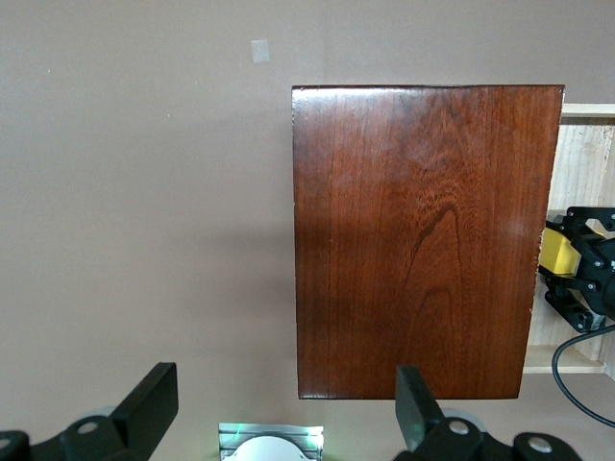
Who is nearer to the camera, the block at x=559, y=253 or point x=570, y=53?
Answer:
The block at x=559, y=253.
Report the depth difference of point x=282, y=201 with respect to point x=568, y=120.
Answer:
150 millimeters.
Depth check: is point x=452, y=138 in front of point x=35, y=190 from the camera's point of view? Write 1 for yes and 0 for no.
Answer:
1
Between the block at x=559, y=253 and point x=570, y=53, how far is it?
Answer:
314 millimeters.
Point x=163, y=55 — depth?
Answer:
537 millimeters.
